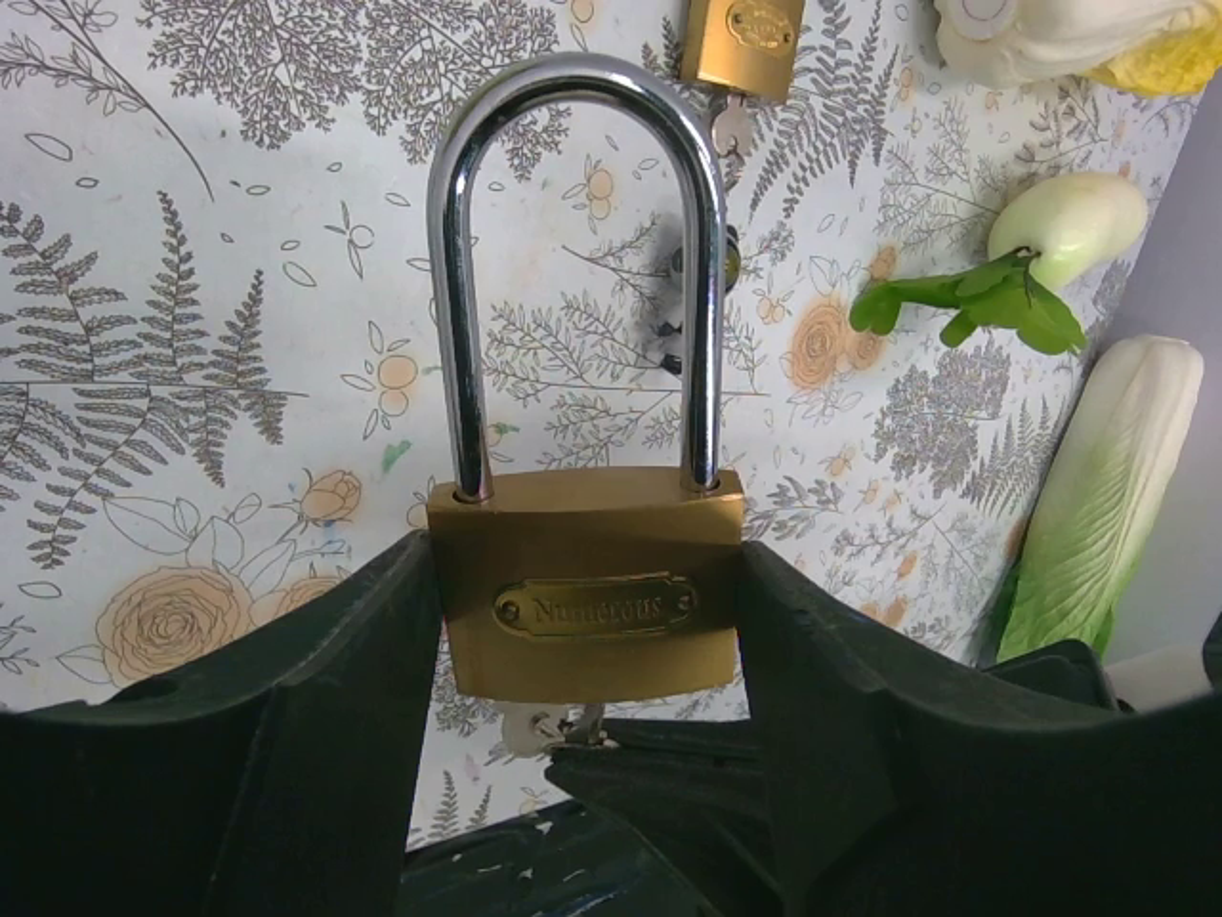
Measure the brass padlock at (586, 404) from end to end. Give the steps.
Physical size ≈ 11.3 cm
Endpoints: (586, 54), (586, 702)
Size in the image = 702 − 54 = 648 px
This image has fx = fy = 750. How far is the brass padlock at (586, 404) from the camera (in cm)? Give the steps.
Depth = focal length × physical size ÷ size in the image = 750 × 11.3 ÷ 648 = 13.1 cm
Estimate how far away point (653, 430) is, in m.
0.310
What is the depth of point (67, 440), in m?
0.184
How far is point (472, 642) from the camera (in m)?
0.143
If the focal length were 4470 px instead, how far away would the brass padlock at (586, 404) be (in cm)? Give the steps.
Depth = focal length × physical size ÷ size in the image = 4470 × 11.3 ÷ 648 = 77.9 cm
